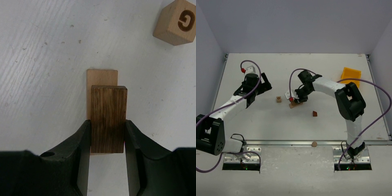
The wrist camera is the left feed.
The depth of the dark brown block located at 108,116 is 14 centimetres.
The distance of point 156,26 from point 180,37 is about 3 centimetres.
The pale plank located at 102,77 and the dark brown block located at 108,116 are 4 centimetres apart.
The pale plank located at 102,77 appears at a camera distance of 16 centimetres.
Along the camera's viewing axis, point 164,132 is 19 centimetres out.
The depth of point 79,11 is 15 centimetres.
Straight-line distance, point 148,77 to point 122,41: 5 centimetres.
